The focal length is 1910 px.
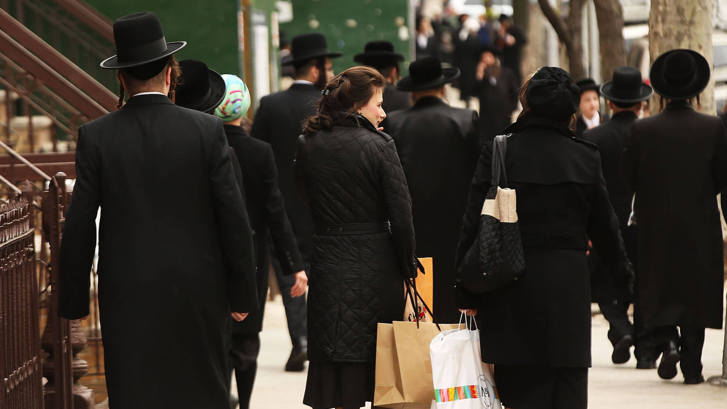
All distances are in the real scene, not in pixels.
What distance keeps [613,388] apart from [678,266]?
1.01 m

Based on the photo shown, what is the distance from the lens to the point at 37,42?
1761 centimetres

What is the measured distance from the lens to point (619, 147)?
1511 cm

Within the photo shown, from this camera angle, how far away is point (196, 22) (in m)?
25.6

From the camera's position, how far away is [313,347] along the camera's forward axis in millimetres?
9781

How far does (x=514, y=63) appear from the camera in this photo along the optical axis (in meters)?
44.7

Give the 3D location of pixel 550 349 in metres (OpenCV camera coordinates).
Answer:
(0.85, 0.66, 8.75)

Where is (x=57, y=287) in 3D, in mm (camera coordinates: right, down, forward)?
(-1609, 434, 10062)

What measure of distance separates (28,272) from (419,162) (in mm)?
5379

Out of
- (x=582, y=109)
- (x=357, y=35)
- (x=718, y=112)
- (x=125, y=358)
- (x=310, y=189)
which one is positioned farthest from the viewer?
(x=357, y=35)

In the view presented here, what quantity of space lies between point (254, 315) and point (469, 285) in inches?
96.1

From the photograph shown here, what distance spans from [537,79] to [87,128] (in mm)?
2206

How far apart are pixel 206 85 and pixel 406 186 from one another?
1465 millimetres

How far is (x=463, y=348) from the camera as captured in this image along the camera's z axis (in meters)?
8.95

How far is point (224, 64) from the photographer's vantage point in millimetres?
25672

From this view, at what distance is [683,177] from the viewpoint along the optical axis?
13164 mm

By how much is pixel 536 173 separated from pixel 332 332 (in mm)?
1474

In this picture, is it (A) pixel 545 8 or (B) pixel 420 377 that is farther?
(A) pixel 545 8

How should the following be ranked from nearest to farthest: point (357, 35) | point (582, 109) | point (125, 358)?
1. point (125, 358)
2. point (582, 109)
3. point (357, 35)

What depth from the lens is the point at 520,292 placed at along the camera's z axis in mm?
8867

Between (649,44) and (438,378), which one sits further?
(649,44)

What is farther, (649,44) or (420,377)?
(649,44)

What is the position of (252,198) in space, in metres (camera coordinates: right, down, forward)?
(-0.69, -0.04, 11.84)
